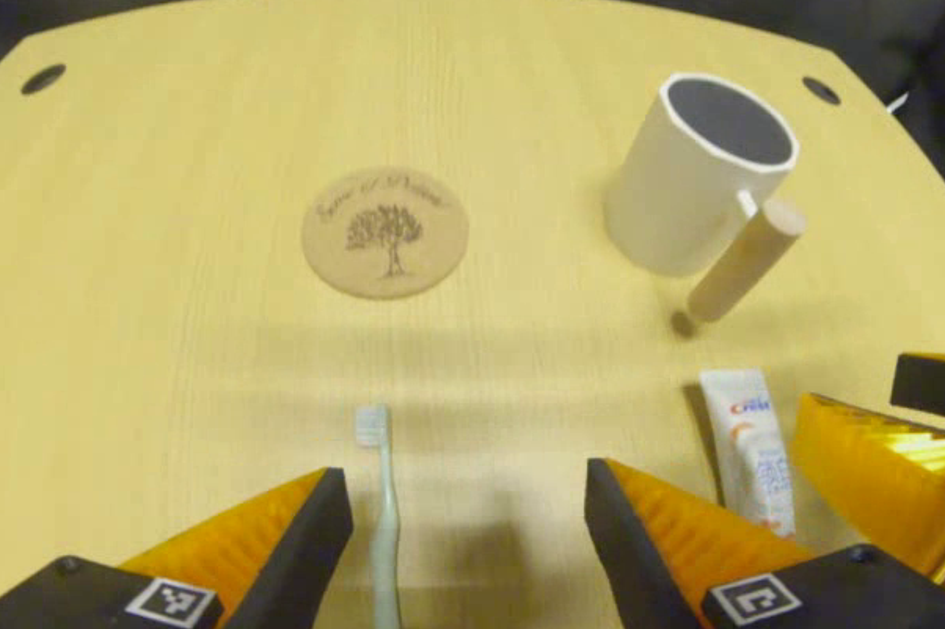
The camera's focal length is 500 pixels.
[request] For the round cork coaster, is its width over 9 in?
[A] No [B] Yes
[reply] A
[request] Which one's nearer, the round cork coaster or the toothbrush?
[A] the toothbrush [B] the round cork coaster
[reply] A
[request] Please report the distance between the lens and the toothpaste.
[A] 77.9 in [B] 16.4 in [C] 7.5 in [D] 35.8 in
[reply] C
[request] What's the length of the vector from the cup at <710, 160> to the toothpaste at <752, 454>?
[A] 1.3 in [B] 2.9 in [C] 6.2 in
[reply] C
